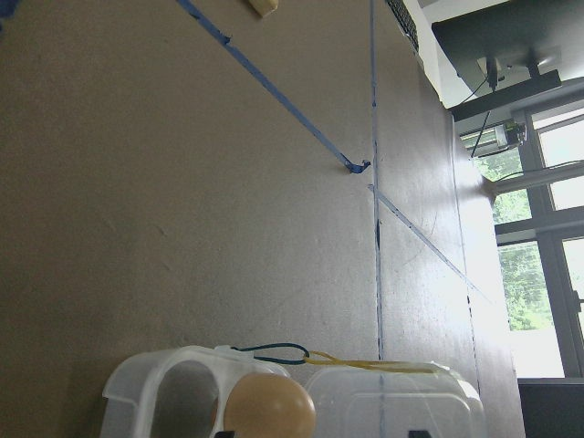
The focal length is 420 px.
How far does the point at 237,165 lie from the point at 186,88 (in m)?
0.06

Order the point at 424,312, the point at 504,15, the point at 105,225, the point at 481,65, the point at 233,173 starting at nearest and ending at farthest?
the point at 105,225 → the point at 233,173 → the point at 424,312 → the point at 504,15 → the point at 481,65

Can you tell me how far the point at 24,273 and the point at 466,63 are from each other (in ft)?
3.42

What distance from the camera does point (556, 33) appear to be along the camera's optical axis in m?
0.89

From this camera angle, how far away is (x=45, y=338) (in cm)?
17.8

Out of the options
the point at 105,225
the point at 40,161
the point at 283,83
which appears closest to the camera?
the point at 40,161

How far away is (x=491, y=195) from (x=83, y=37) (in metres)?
1.26

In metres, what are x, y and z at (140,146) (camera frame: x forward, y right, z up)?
(0.239, -0.086, 0.042)

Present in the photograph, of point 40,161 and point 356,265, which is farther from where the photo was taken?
point 356,265

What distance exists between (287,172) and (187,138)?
113 millimetres

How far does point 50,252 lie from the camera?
0.19 metres

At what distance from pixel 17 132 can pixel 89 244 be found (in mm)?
58

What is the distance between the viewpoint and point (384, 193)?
0.55 m

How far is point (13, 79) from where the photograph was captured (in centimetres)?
18.8

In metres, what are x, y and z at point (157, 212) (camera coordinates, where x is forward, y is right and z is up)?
(0.240, -0.076, 0.005)

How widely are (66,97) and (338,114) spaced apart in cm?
31.9

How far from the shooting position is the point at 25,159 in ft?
0.61

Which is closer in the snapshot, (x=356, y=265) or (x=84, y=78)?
(x=84, y=78)

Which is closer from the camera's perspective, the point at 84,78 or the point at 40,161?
the point at 40,161

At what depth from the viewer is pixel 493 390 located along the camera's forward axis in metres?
0.83

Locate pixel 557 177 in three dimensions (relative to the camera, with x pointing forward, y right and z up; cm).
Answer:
(115.2, 72.3, 12.0)

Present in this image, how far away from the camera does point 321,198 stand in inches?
15.92

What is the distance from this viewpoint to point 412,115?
73.7 centimetres
